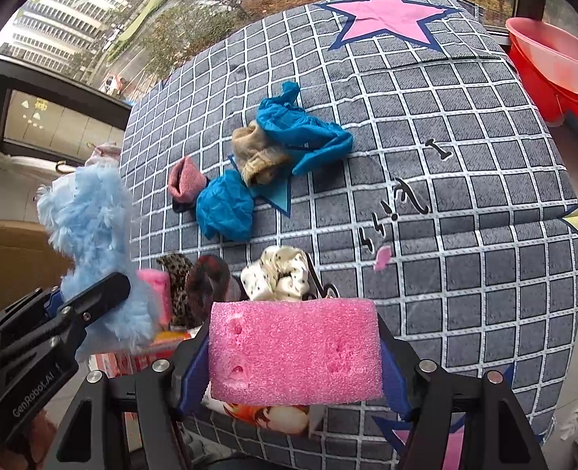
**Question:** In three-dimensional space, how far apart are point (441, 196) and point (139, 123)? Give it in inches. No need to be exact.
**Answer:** That's roughly 25 inches.

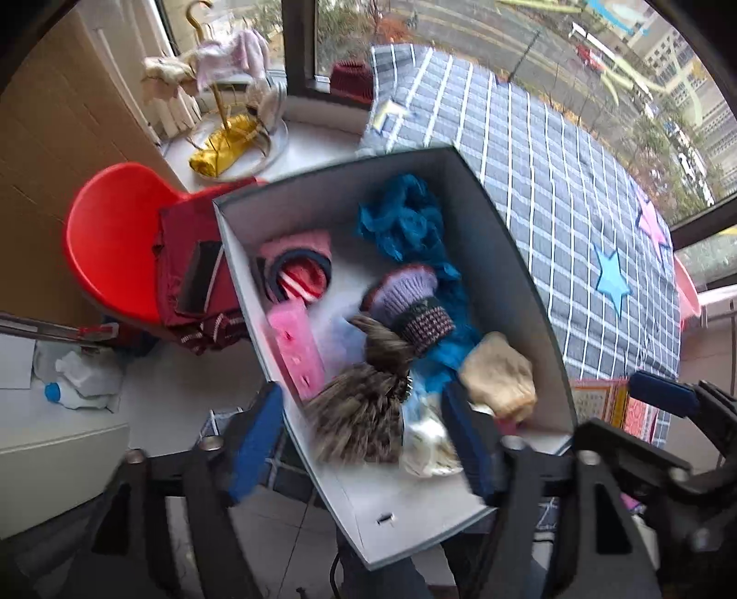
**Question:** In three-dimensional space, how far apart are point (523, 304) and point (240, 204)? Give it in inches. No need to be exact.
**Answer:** That's roughly 9 inches.

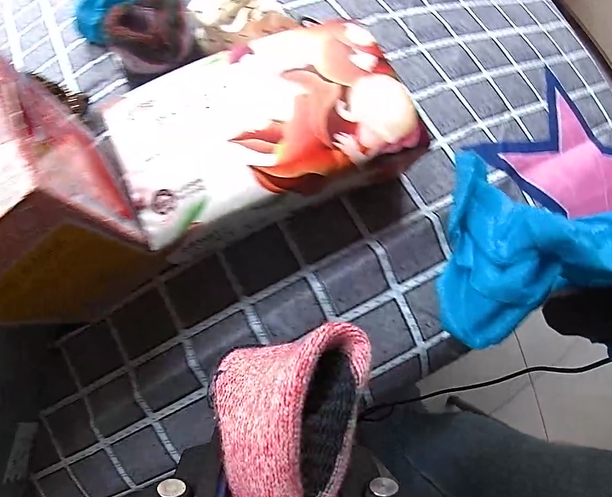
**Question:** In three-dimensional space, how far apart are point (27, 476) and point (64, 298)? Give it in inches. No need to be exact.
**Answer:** That's roughly 7 inches.

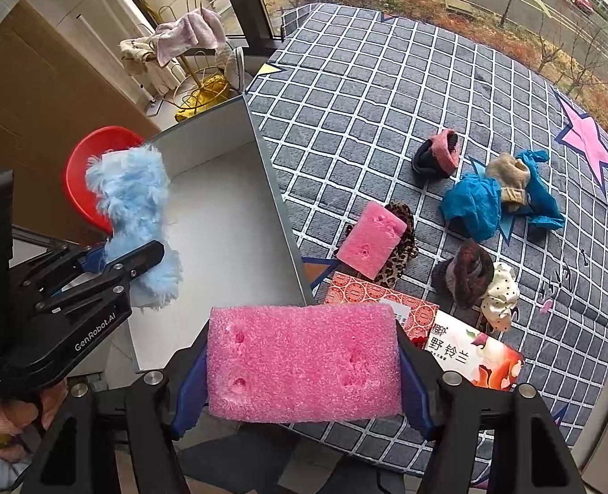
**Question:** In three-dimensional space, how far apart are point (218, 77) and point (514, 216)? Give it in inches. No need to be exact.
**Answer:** That's roughly 47 inches.

